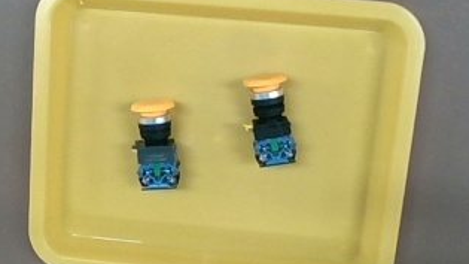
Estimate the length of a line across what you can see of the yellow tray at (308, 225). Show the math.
True size: about 33.1 cm
Edge pixels: (33, 120), (408, 154)
Size in pixels = sqrt((408 - 33)^2 + (154 - 120)^2) = 377 px
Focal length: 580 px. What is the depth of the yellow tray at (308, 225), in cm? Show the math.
Depth = focal length * true size / size in pixels = 580 * 33.1 / 377 = 50.9 cm
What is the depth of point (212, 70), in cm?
52.6
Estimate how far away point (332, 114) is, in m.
0.53
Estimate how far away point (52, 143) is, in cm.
52.7
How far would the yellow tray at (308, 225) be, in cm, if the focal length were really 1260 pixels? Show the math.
Depth = focal length * true size / size in pixels = 1260 * 33.1 / 377 = 110.6 cm
